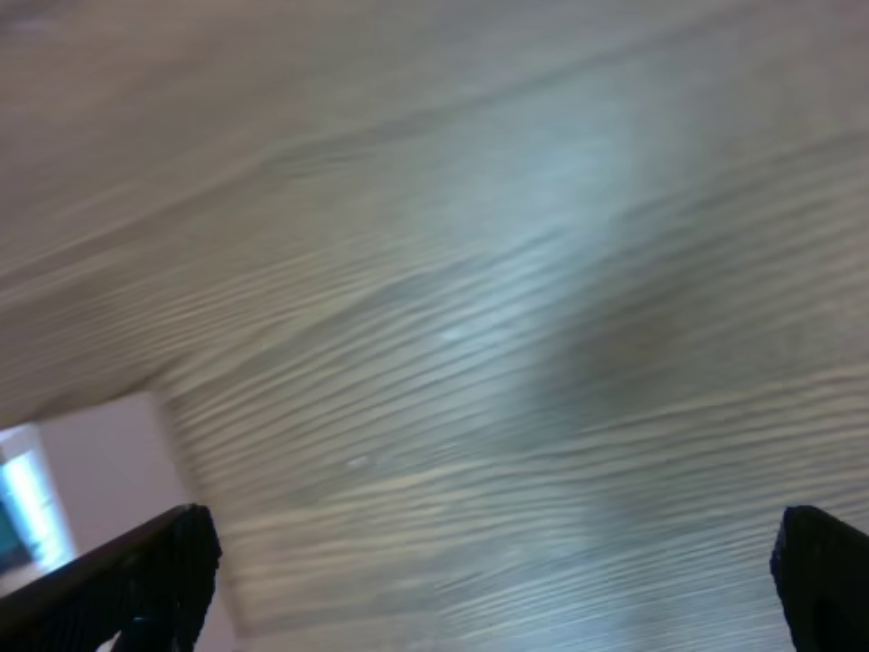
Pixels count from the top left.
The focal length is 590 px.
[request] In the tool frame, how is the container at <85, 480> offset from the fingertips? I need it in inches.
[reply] 9 left, 6 down and 7 forward
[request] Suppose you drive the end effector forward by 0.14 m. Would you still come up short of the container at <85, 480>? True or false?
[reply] True
